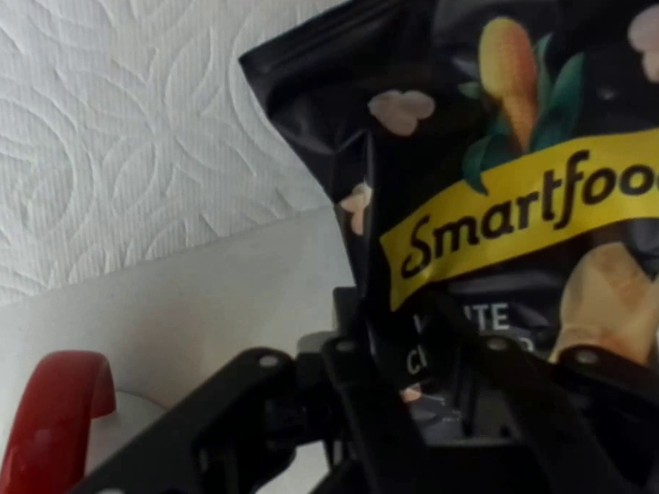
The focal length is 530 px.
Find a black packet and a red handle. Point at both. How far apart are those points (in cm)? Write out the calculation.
Black packet: at (519, 206), depth ≈ 15.4 cm
Red handle: at (56, 430), depth ≈ 11.6 cm
Offset in the image plane ≈ 12.8 cm
Depth offset = 15.4 - 11.6 = 3.8 cm
Total distance = √(offset in the image plane² + depth offset²) = √(12.8² + 3.8²) = 13.4 cm
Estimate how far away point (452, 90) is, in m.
0.141
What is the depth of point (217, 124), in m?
0.168
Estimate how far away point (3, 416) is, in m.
0.192
